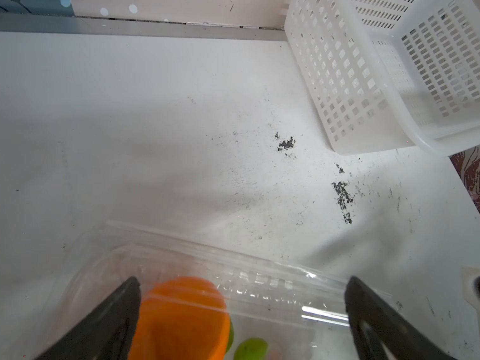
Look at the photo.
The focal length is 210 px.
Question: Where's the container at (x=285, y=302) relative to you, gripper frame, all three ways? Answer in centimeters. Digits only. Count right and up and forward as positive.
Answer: (3.9, -9.8, 5.5)

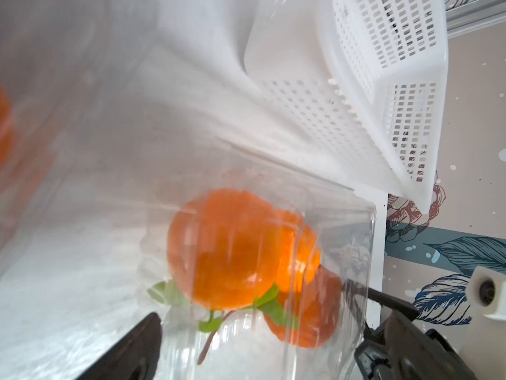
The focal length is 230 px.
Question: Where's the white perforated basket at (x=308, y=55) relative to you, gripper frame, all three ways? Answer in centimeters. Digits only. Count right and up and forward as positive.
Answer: (2.1, 9.5, 9.0)

